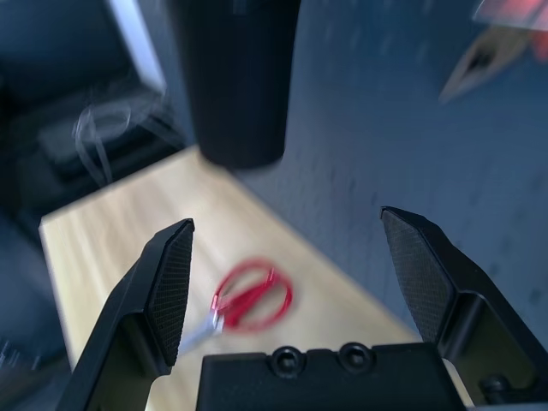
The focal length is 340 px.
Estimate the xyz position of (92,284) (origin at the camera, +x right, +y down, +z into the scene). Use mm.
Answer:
(-223, 100, 420)

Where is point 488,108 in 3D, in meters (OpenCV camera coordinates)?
(0.119, -0.053, 0.181)

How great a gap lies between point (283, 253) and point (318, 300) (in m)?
0.082

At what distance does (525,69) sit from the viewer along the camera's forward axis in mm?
159

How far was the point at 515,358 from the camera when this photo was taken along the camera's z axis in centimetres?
6.7

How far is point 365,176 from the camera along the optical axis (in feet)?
0.981

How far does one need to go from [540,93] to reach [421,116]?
0.067 m

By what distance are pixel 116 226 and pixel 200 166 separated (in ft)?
0.564

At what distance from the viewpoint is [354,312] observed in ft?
1.160

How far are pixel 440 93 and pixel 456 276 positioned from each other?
0.154 m

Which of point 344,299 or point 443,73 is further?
point 344,299

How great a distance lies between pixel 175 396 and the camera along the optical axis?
0.315 metres

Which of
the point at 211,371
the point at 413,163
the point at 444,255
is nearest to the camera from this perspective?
the point at 211,371

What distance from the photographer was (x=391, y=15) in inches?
7.78

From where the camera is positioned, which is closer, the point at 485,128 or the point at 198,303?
the point at 485,128

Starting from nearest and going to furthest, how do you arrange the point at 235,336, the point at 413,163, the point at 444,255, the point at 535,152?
the point at 444,255, the point at 535,152, the point at 413,163, the point at 235,336

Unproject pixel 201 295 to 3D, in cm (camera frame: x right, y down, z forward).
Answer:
(-8.0, 10.7, 39.7)

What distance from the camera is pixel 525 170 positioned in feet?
0.603

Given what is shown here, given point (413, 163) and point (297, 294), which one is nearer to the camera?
point (413, 163)

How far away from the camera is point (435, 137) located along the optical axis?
218 mm

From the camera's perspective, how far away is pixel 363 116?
0.260 meters

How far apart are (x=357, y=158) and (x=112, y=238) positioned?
1.194 ft
